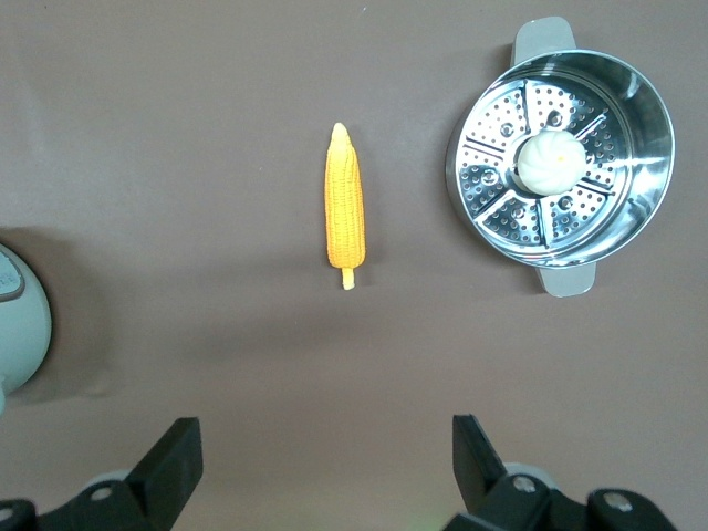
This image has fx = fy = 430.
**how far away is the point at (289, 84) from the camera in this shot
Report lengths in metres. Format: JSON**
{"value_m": 0.539}

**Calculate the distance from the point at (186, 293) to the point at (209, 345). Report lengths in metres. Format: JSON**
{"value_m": 0.081}

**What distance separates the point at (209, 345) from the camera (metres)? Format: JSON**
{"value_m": 0.611}

